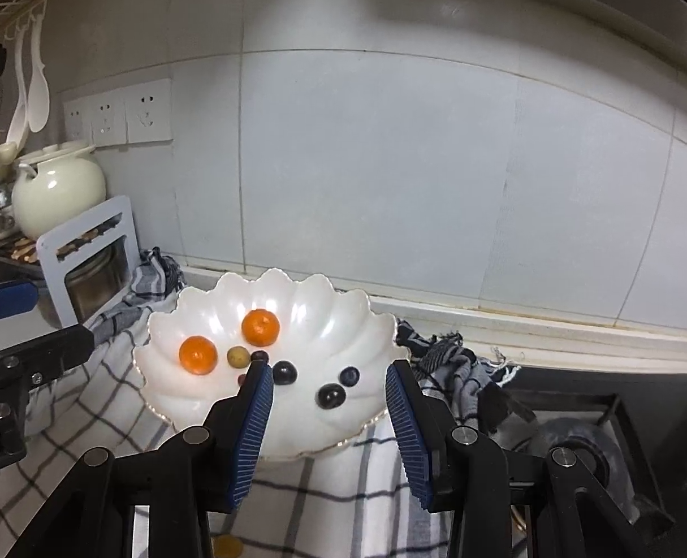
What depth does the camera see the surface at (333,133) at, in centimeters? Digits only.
39
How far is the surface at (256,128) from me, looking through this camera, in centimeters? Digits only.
40
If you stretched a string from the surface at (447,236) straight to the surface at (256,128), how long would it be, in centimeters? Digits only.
27
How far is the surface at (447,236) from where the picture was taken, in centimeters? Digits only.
42
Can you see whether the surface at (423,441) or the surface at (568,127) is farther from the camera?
surface at (568,127)
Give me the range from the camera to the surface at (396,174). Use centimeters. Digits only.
40
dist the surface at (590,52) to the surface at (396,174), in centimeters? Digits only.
30
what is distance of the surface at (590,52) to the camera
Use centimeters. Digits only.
27
